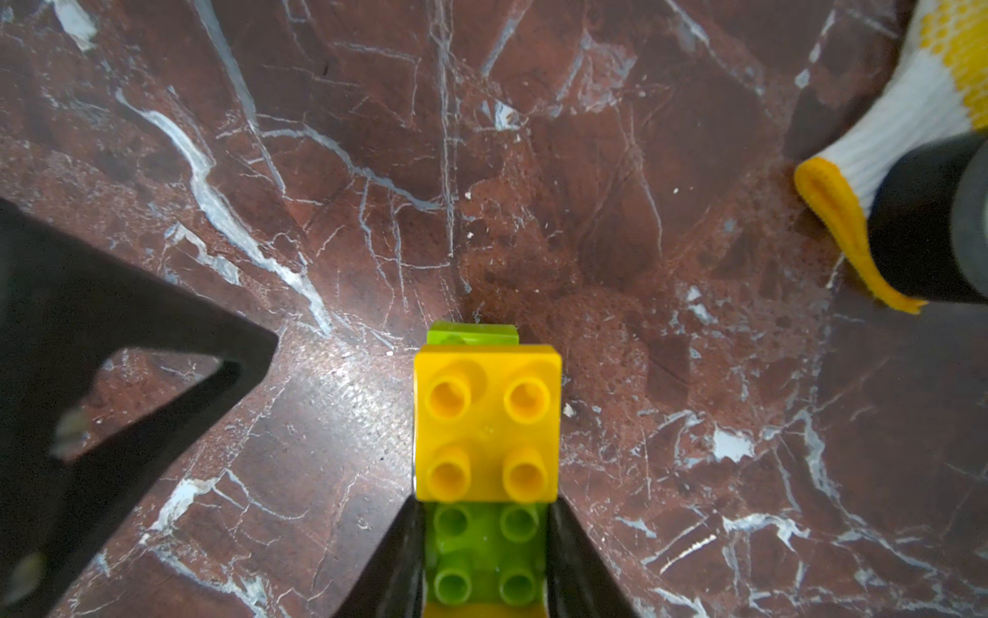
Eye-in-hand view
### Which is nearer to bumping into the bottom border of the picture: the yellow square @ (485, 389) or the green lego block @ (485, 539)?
the green lego block

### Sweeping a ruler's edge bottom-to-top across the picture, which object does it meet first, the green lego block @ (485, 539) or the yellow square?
the green lego block

